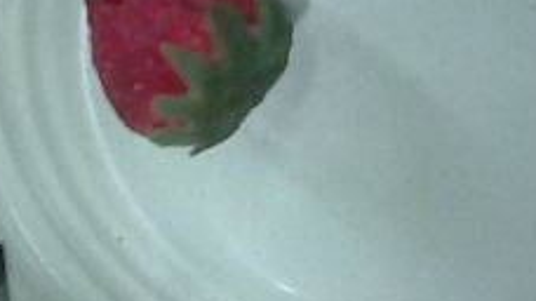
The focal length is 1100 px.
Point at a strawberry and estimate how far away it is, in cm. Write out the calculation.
Pixel: (186, 27)
Edge pixels: (92, 52), (287, 52)
Apparent span = 287 - 92 = 195 px
True span: about 3.0 cm
Depth = focal length * true span / apparent span = 1100 * 3.0 / 195 = 16.9 cm
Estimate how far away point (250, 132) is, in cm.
20.0
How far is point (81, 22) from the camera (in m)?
0.19
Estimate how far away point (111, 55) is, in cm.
16.9
